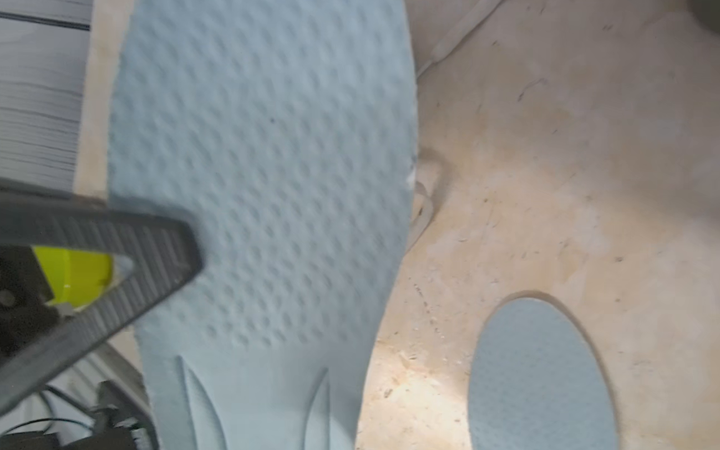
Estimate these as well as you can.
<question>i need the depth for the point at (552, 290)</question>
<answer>20.3 cm or so.</answer>
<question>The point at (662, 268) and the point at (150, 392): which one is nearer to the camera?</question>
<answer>The point at (150, 392) is closest.</answer>
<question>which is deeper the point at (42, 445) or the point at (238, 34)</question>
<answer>The point at (42, 445) sits farther back.</answer>
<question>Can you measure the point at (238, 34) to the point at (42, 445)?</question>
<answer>roughly 42.0 cm</answer>
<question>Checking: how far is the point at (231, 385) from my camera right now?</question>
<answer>It's about 11.6 cm away.</answer>
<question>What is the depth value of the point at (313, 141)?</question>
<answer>Looks like 9.7 cm.</answer>
